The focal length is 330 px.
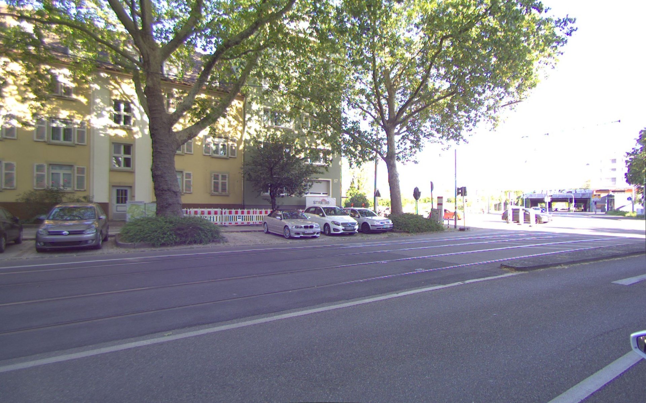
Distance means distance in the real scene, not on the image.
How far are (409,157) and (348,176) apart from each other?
4166 cm

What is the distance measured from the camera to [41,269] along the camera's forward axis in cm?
711

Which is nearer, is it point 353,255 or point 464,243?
point 353,255

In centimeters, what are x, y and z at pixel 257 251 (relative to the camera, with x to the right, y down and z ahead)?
(-208, 140, 1017)

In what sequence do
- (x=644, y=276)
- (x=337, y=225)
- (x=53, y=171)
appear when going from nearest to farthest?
(x=644, y=276)
(x=337, y=225)
(x=53, y=171)

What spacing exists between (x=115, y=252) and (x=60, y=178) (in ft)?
52.9

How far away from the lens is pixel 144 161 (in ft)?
78.4

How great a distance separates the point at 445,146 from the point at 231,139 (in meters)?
17.4

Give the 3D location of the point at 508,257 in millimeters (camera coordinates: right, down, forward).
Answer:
(4977, 1401, 8990)

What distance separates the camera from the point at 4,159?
20.0 m

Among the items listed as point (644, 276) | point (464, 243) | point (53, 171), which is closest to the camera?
point (644, 276)

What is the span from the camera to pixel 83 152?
2210 cm

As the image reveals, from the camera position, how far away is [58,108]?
21.4 metres

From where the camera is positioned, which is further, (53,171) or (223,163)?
(223,163)

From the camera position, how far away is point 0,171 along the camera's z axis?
19.9 metres

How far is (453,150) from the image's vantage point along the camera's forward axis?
24.2 metres

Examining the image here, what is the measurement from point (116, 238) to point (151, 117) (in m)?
5.02

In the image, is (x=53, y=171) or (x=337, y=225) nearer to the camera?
(x=337, y=225)

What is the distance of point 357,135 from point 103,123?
56.8ft

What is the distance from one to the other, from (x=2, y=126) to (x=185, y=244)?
1700cm

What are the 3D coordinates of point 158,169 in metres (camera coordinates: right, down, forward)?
(-7.04, -1.39, 13.96)

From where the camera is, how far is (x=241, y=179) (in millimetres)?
27884

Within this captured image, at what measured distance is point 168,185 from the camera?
46.0ft
